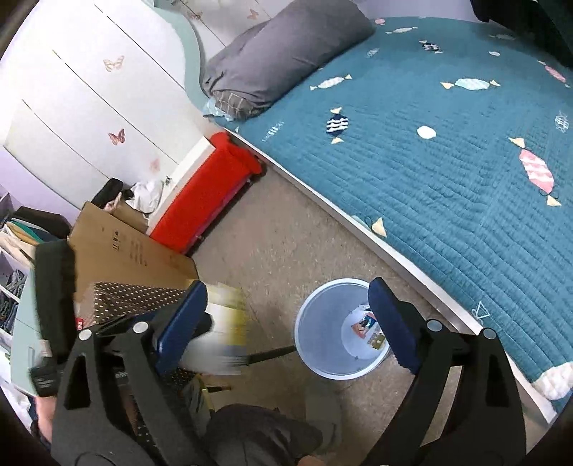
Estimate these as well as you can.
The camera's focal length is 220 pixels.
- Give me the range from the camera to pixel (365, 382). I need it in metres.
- Roughly 0.533 metres from the viewpoint.
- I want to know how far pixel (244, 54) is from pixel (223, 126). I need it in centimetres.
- It comes to 45.5 centimetres.
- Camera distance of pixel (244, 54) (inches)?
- Looks like 28.9 inches.
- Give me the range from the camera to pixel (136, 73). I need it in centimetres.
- Its depth is about 88.5 centimetres.
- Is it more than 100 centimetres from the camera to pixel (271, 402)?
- No.
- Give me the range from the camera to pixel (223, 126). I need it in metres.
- Around 1.110 metres.
